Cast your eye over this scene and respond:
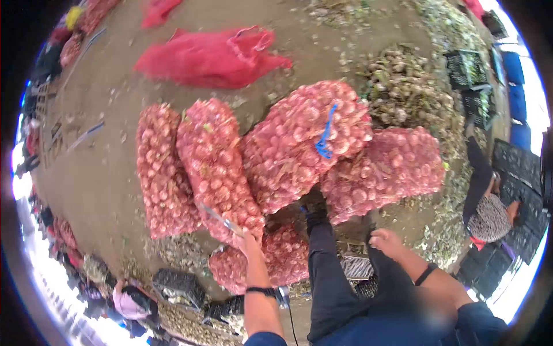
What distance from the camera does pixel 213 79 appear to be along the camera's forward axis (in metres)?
0.75

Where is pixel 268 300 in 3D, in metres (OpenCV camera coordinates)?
(-0.044, 0.343, 0.374)

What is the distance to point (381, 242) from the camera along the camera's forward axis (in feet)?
1.51

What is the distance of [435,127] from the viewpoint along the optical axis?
688 mm

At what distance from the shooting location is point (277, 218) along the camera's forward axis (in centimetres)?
105.1

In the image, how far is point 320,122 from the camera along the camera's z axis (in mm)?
633

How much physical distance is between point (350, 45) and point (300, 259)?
121.7cm

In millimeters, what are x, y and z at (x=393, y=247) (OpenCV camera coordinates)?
(318, 225, 412)

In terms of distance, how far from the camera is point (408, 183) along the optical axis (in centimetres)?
70.4

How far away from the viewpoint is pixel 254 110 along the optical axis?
0.88m

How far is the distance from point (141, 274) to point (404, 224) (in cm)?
254.8

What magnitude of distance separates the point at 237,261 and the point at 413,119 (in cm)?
128.8

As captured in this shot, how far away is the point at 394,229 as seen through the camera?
1.12 m

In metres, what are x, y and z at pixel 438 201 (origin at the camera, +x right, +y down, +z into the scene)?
(1.333, 0.269, 1.100)

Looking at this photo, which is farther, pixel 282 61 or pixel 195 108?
pixel 282 61

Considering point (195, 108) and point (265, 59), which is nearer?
point (195, 108)

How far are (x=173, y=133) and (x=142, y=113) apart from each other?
0.704ft

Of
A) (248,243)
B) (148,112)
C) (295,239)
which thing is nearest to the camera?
(248,243)

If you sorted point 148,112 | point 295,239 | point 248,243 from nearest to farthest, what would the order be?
point 248,243 < point 148,112 < point 295,239

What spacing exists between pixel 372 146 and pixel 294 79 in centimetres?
50.0

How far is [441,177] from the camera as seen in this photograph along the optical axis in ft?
2.28

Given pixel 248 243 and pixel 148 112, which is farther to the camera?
pixel 148 112

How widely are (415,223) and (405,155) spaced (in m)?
0.92
